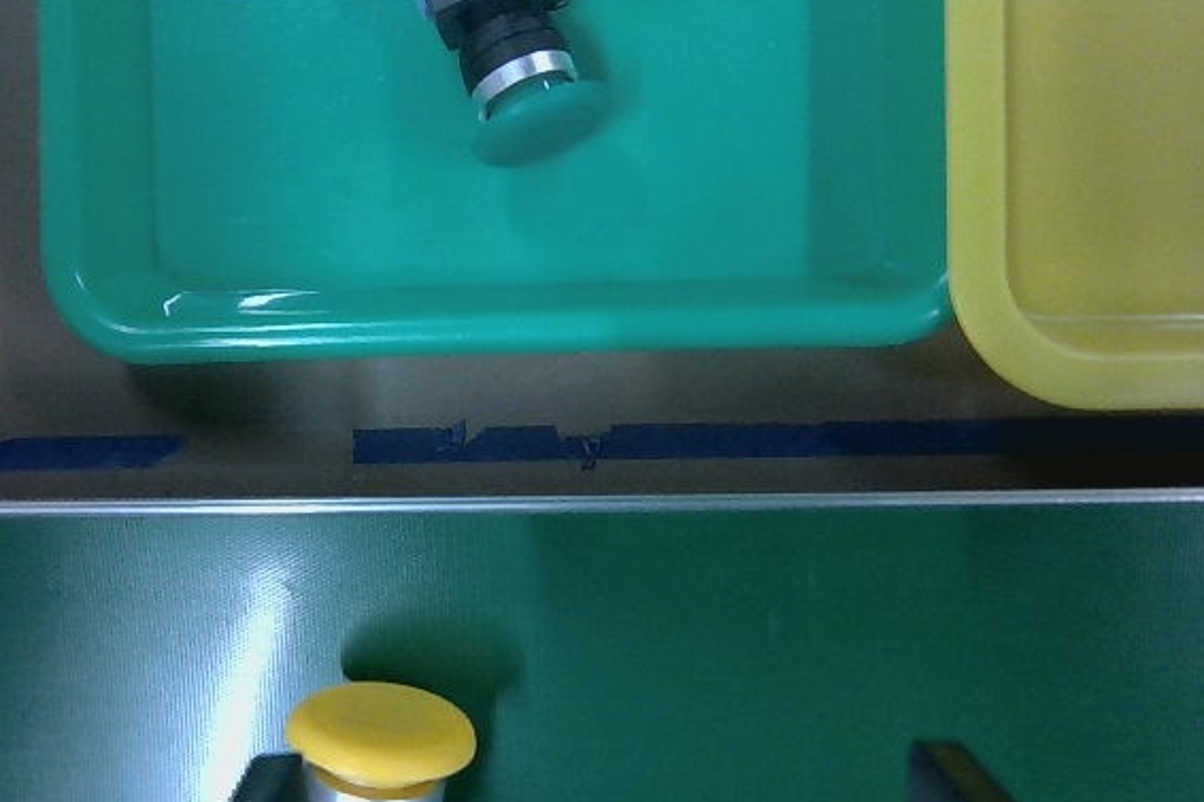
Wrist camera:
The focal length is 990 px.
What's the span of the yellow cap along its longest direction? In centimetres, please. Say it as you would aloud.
four centimetres
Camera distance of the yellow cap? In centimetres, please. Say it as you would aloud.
twenty centimetres
